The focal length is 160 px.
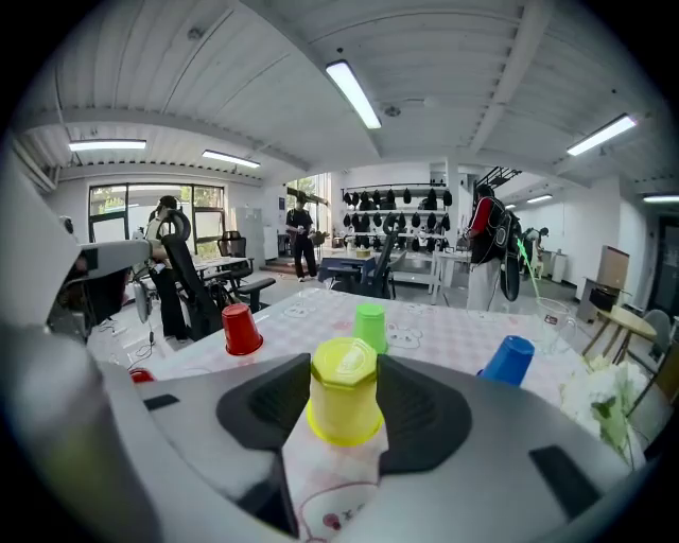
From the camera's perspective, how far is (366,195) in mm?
2836

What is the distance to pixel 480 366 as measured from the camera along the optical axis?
7.72 inches

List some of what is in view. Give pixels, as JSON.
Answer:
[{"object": "upturned yellow plastic cup", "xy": [345, 390]}]

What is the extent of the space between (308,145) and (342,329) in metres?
3.758

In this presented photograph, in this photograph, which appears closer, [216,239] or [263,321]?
[263,321]

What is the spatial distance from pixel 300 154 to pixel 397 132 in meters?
2.125

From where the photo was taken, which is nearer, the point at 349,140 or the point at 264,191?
the point at 349,140

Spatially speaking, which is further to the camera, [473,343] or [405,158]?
[405,158]

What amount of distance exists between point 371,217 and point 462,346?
118.74 inches

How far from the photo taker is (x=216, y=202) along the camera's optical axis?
3.630 meters

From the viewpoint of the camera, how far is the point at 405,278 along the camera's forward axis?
3098mm

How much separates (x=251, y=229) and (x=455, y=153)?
525.6 centimetres

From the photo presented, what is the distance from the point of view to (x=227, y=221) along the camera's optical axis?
387.8 centimetres

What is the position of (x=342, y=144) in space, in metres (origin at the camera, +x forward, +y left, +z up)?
(2.729, 0.009, 2.687)

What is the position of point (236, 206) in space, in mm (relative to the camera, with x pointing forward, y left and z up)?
(3907, 3066, 2023)

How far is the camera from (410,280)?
9.967 ft

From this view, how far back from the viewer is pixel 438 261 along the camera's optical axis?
6.902 feet

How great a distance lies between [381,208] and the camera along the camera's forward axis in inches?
113.92
